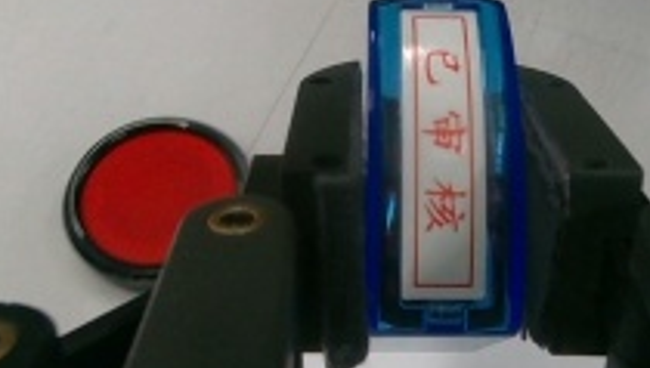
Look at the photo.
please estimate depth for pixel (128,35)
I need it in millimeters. 308 mm
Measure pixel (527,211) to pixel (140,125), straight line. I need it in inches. 7.8 in
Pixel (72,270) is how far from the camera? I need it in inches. 9.9 in
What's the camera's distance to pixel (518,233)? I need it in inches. 3.8 in
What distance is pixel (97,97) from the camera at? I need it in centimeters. 29.1 cm
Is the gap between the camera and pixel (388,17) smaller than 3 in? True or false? false
